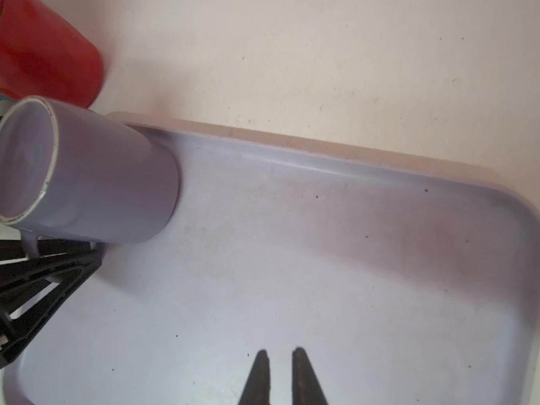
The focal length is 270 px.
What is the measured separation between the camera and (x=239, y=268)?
0.648 ft

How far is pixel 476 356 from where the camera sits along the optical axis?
0.141 meters

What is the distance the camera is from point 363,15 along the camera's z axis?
199mm

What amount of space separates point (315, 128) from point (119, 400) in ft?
0.849

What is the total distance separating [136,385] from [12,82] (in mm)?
261

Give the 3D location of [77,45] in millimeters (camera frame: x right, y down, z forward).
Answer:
(-183, -140, 261)

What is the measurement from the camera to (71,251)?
20.5 centimetres

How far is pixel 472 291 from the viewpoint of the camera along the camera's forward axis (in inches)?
5.77

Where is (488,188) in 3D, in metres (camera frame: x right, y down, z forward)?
(0.124, -0.007, 0.147)

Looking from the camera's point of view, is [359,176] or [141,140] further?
[141,140]

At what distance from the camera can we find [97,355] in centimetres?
23.0

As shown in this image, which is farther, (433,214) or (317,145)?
(317,145)

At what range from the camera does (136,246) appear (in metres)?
0.233

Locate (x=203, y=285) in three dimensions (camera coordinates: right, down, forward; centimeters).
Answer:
(-5.2, 6.1, 20.6)

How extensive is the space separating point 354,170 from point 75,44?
281 mm

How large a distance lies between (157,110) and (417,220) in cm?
23.5

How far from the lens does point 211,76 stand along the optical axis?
0.779 feet

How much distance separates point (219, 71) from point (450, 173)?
194mm

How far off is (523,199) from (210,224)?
200 mm

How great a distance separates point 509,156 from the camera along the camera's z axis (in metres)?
0.153

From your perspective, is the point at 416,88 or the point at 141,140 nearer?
the point at 416,88
